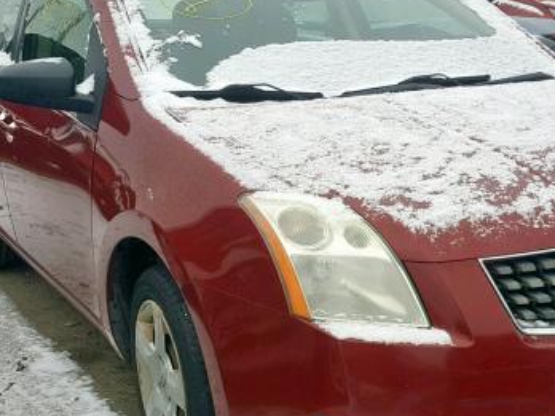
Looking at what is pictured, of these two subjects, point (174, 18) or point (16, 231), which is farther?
point (16, 231)

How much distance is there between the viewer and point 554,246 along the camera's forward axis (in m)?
2.45

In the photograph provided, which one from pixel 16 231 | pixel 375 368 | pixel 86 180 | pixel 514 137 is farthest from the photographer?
pixel 16 231

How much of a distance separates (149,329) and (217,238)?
0.56m

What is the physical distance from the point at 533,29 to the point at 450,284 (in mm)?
6878

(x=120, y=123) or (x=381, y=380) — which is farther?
(x=120, y=123)

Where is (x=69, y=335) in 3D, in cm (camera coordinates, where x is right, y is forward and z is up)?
(-88, 457, -54)

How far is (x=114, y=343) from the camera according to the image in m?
3.50

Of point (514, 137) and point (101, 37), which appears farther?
point (101, 37)

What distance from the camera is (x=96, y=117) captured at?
343 cm

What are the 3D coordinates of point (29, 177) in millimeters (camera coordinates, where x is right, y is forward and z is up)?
(-932, 4111, 113)

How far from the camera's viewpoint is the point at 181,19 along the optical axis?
359 cm

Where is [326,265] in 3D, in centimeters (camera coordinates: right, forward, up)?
(11, 245, -13)

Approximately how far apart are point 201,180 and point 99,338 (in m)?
1.87

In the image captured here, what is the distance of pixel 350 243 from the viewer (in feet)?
8.14

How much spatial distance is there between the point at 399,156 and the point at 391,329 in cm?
59

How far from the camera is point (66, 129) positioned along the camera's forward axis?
3.66 metres

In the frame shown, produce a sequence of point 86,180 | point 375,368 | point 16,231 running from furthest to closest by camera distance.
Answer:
1. point 16,231
2. point 86,180
3. point 375,368

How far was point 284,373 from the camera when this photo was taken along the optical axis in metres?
2.49

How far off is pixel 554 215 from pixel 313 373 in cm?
69

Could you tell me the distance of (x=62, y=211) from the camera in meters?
3.77

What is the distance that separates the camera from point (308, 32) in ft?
12.3

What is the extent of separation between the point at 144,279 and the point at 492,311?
1.09 m
